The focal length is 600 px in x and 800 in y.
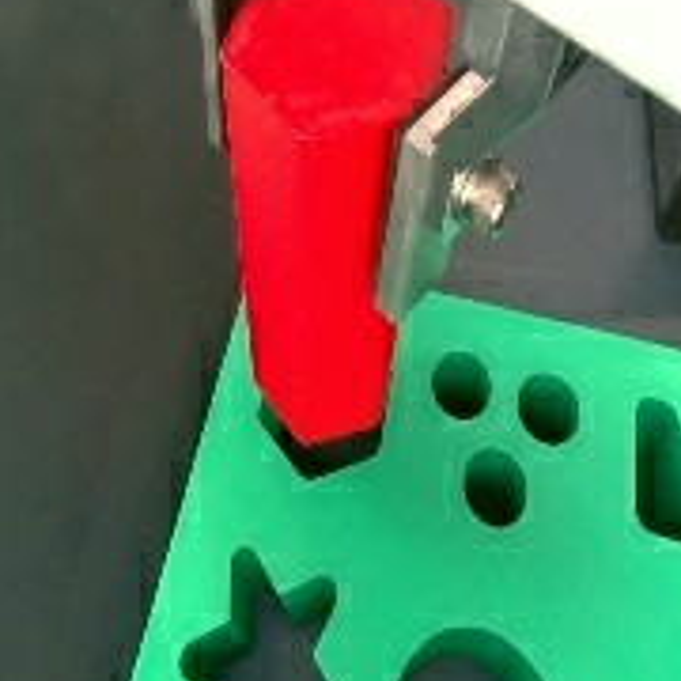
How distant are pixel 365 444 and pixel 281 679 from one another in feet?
0.27

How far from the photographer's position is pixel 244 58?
0.12m

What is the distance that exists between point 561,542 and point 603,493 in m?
0.02

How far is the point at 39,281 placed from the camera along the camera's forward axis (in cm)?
23.1

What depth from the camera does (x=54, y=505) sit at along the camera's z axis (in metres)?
0.22

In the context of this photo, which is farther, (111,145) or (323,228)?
(111,145)

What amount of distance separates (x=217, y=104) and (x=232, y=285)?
16.8cm

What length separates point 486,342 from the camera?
0.24 m

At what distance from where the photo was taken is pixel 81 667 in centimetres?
22.2

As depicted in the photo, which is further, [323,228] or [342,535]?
[342,535]

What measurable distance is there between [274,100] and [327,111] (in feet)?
0.04

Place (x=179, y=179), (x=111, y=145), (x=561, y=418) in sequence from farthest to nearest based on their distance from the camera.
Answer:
(x=179, y=179)
(x=111, y=145)
(x=561, y=418)

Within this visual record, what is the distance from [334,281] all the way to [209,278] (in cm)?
16.7

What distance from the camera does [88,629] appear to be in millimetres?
227

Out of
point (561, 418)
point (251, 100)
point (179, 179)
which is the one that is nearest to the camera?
point (251, 100)

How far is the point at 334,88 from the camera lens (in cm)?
12.0

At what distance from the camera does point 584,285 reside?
30.5 centimetres

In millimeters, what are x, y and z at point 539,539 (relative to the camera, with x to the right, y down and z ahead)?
(67, 50, 210)

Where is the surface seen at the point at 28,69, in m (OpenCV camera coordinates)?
(-0.135, -0.088, 0.240)

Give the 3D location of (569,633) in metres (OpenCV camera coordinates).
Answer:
(0.072, 0.070, 0.199)

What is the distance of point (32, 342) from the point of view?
225 millimetres

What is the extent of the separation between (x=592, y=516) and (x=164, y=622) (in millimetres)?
150
